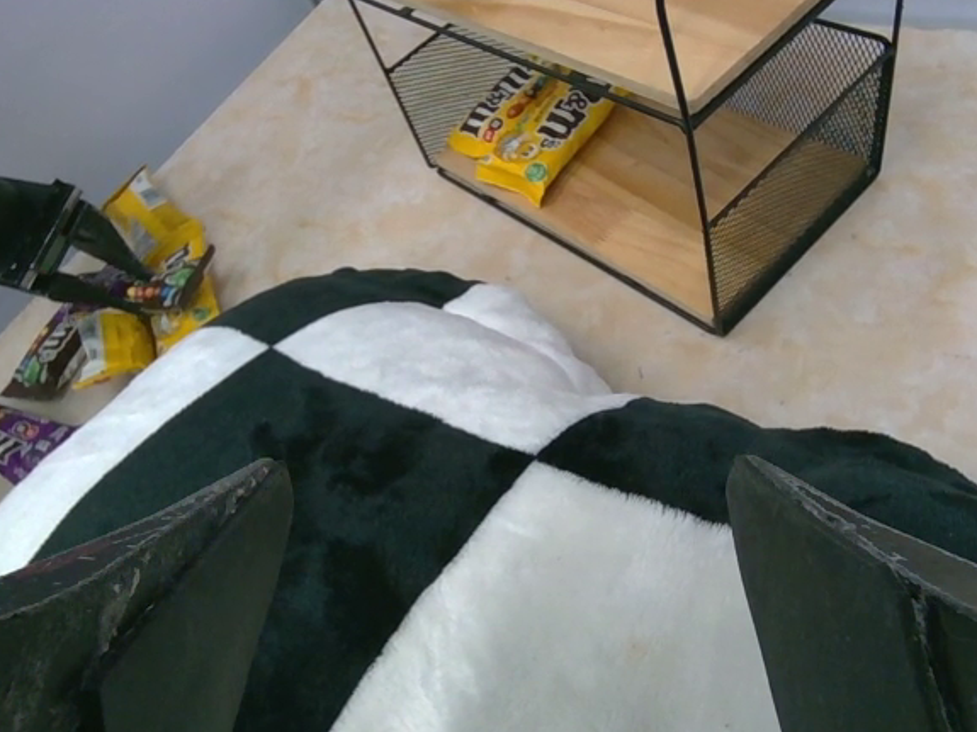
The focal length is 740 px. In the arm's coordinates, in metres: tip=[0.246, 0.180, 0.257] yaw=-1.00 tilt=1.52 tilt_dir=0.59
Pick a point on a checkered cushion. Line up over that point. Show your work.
Checkered cushion: pixel (488, 641)
Going straight down, the gripper lands at: (581, 587)
Gap right in the picture ≈ -0.025 m
Gap up in the picture ≈ -0.013 m
Picture right, in the arm's axes = (cos(yaw), sin(yaw)) = (cos(-1.00), sin(-1.00)) = (0.540, -0.841)
Picture up, in the arm's axes = (-sin(yaw), cos(yaw)) = (0.841, 0.540)
Move = gap right × picture right + gap up × picture up = -0.025 × (0.540, -0.841) + (-0.013) × (0.841, 0.540) = (-0.024, 0.014) m
Target = tip + move = (0.246, 0.180) + (-0.024, 0.014) = (0.222, 0.194) m
Distance to move = √((-0.024)² + 0.014²) = 0.028 m
Lined up before moving (within 0.02 m)? 0.028 ≥ 0.02, so no
